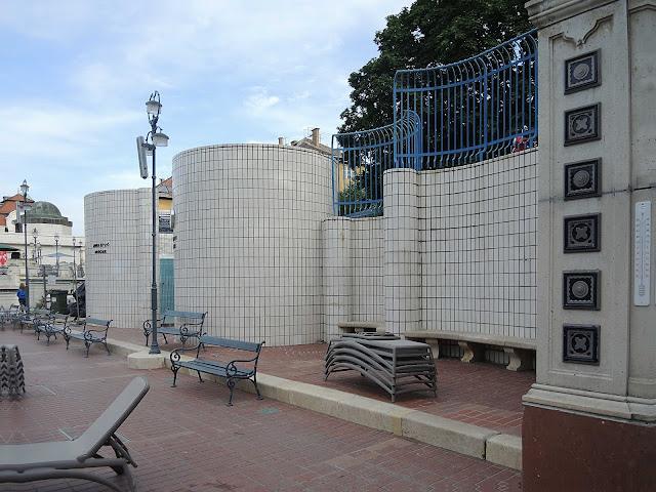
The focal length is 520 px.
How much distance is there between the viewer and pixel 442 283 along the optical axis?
9.95 metres

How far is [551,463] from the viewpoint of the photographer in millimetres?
3838

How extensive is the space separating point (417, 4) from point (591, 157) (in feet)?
67.4

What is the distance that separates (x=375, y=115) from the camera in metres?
22.3

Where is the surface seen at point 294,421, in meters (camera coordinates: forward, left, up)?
(6.50, 0.42, -2.20)

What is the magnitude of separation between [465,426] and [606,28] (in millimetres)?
3893

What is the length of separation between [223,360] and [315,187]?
4.92 meters

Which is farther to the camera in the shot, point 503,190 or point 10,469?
point 503,190

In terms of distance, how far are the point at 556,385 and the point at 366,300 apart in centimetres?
797

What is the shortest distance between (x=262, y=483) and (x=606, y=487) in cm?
275

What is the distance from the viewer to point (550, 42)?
412 cm

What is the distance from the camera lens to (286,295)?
12.3 metres

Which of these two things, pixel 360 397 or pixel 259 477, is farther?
pixel 360 397

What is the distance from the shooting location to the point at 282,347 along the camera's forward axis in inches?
472

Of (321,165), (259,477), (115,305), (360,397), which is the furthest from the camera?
(115,305)

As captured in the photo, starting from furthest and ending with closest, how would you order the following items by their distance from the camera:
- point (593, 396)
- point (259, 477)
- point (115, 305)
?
point (115, 305)
point (259, 477)
point (593, 396)

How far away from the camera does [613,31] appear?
376 centimetres

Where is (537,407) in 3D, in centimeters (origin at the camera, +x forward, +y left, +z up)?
(400, -161, -124)

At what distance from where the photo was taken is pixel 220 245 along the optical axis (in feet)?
40.2

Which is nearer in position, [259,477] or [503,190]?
[259,477]

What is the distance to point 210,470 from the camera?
4.94 meters

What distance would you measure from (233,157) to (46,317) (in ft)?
37.3

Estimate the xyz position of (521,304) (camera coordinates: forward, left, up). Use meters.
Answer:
(8.58, -3.19, -0.97)
